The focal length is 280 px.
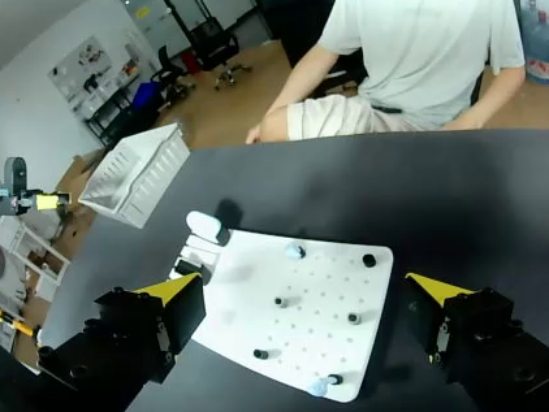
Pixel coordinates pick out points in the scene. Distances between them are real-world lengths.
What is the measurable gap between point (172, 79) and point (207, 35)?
1.259m

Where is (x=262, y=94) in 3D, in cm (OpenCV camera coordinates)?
(-13.6, -104.1, 243.6)

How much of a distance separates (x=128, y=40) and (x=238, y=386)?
5.250m

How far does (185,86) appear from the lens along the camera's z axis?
3.789 metres

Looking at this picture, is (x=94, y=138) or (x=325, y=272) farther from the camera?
(x=94, y=138)

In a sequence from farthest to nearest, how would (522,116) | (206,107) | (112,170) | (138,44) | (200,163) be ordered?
(138,44) → (206,107) → (522,116) → (112,170) → (200,163)

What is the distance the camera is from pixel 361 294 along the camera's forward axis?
24.6 cm

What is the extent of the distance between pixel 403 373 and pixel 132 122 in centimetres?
388.5

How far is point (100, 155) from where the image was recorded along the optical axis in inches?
110.77

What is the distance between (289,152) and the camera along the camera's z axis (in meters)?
0.444

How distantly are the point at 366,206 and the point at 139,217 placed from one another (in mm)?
442

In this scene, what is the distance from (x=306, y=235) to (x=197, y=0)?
4620 mm

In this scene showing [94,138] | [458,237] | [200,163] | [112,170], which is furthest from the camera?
[94,138]

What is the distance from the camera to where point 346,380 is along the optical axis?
0.665 feet

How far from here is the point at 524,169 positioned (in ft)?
0.722

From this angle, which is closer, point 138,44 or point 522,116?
point 522,116

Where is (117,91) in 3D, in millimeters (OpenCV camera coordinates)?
(-2450, -1646, 3440)

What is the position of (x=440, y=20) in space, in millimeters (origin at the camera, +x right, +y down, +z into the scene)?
(292, -339, 348)

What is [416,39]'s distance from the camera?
40.8 cm

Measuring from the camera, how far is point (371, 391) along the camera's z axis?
19.1 cm

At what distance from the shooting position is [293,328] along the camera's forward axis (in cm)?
25.8

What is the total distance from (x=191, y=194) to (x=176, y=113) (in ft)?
10.691
